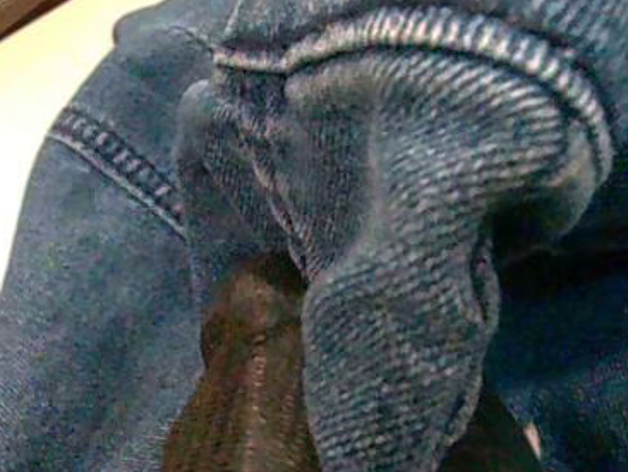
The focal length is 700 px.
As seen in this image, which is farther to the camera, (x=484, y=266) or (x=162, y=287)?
(x=162, y=287)

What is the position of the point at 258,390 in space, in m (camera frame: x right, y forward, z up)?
(-0.005, 0.063, -0.014)

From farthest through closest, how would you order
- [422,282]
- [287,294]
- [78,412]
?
[78,412]
[287,294]
[422,282]

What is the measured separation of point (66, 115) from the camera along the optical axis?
134 millimetres

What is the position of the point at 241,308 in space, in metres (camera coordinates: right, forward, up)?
(-0.008, 0.078, -0.008)

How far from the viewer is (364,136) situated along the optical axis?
60 mm

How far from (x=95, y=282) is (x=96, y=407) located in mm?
22

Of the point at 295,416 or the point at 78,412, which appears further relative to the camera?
the point at 78,412

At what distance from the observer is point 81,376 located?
113 millimetres

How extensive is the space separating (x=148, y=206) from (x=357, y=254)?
7.9 cm

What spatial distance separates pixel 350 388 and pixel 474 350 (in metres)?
0.01

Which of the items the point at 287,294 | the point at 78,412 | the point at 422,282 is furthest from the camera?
the point at 78,412

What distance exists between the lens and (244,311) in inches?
3.01

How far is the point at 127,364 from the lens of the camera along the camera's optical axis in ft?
0.38

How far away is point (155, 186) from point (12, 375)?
0.04 m

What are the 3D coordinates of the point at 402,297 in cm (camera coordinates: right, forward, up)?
(0.7, 5.4, -0.5)

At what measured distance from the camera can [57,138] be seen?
134 millimetres

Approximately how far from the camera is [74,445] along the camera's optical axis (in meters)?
0.11

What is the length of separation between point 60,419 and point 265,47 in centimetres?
7.2

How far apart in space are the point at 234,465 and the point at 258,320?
0.059ft

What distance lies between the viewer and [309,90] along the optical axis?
0.207 feet

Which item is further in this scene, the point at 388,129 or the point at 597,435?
the point at 597,435

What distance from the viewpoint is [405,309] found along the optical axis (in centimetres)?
5.4
